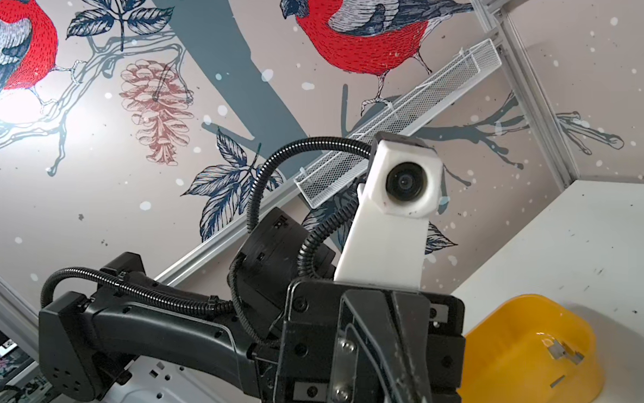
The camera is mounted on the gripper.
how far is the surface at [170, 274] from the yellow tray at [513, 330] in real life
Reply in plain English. Roughly 59.6 cm in a straight line.
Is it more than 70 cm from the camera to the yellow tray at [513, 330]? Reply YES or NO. NO.
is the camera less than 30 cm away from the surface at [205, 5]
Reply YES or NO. NO.
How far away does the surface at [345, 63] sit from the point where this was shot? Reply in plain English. 74.3 cm or so.
